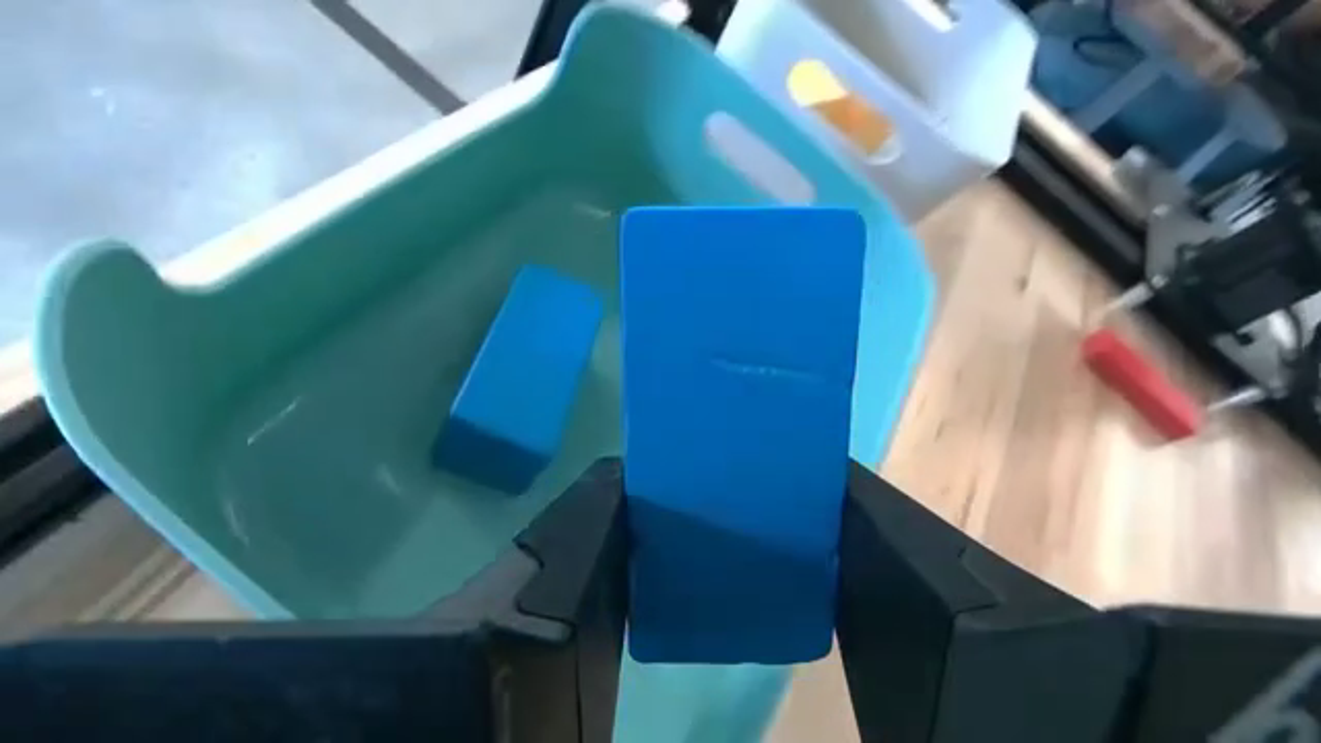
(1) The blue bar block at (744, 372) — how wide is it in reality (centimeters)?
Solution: My estimate is 3.0 cm.
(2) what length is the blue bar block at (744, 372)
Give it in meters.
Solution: About 0.063 m.
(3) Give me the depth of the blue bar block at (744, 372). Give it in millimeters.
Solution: 86 mm from the camera.
